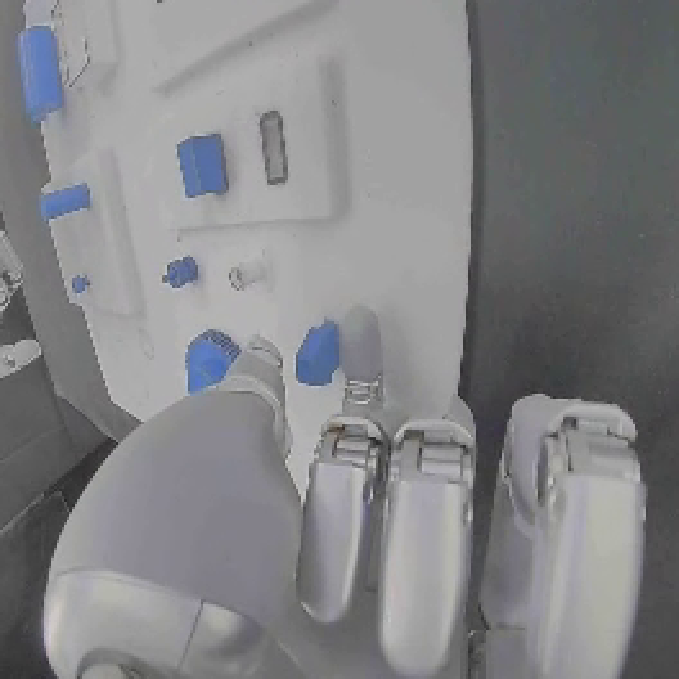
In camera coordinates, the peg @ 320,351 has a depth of 0.151 m.
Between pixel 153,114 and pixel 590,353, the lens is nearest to pixel 590,353.
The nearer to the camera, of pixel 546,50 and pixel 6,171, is pixel 546,50.
